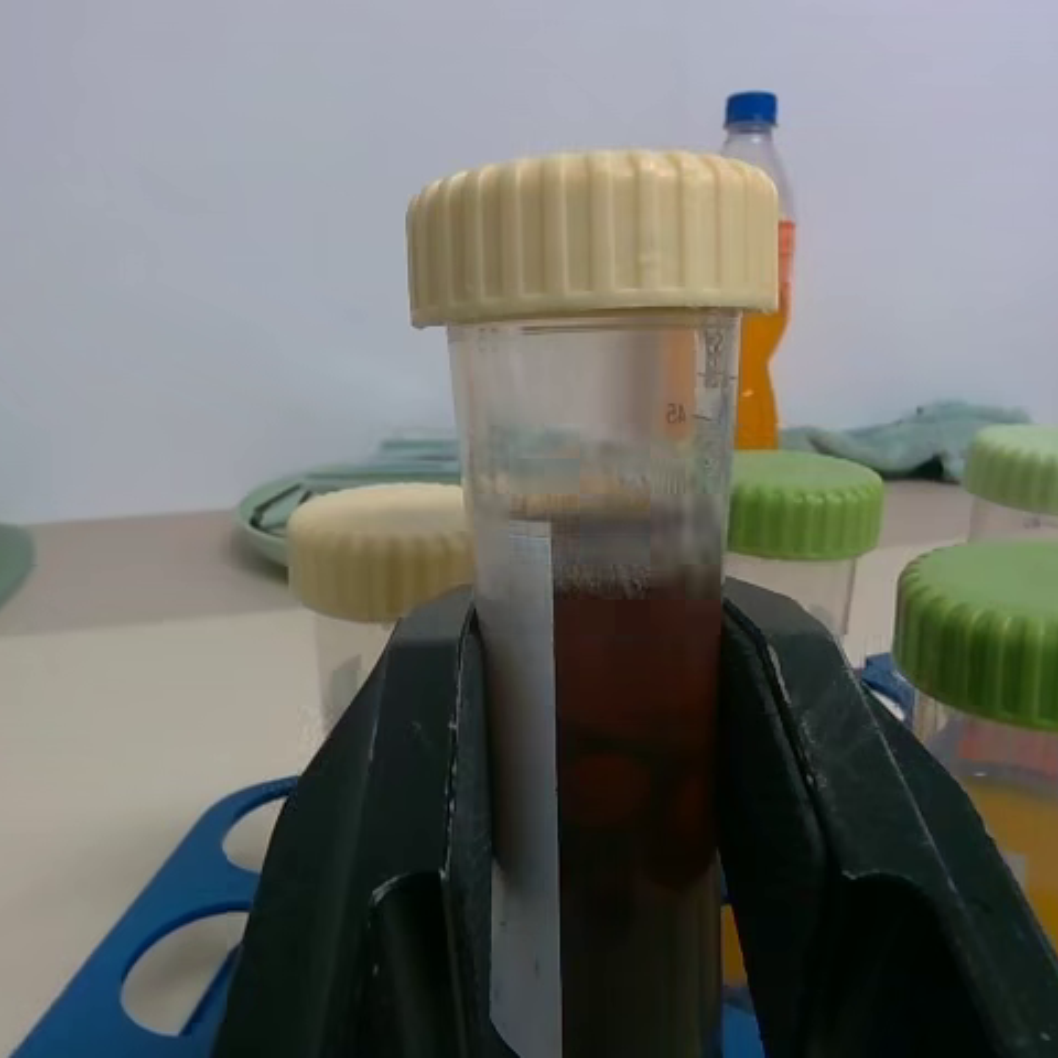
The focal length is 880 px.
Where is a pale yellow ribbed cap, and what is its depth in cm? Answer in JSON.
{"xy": [594, 230], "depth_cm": 6.6}
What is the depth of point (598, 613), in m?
0.075
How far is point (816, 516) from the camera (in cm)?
14.3
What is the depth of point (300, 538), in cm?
12.5
